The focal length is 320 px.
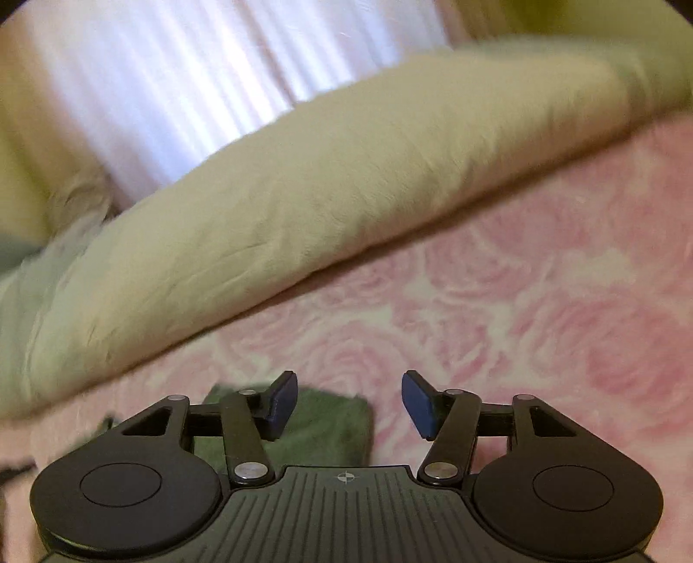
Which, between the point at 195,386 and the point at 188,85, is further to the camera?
the point at 188,85

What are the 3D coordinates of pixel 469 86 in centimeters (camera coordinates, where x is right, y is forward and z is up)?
(14.8, 28.5, 23.8)

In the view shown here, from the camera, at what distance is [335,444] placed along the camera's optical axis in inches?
7.17

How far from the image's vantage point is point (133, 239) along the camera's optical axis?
416mm

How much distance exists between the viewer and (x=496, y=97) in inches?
10.27

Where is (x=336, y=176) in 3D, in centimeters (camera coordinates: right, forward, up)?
(-0.2, 29.6, 11.5)

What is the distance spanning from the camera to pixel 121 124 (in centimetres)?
99.8

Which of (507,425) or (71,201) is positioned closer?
(507,425)

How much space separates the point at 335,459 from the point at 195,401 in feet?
0.53

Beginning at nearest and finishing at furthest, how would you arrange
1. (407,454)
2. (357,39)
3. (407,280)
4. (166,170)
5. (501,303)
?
(407,454)
(501,303)
(407,280)
(357,39)
(166,170)

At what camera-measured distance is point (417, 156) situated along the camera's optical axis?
0.28 meters

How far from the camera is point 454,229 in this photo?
0.29 metres

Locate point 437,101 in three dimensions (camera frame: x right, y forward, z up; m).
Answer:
(0.107, 0.288, 0.209)

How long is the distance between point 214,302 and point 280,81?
1.12 meters

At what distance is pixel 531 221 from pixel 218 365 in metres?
0.33

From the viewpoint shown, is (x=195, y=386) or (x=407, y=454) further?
(x=195, y=386)

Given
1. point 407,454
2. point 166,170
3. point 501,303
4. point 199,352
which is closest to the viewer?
point 407,454

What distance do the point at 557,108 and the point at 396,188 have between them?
21.7cm

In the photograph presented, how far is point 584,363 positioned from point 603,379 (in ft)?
0.06

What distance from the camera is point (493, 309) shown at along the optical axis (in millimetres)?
209

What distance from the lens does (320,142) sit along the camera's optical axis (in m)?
0.34

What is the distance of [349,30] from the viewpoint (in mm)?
944

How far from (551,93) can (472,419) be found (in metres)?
0.36
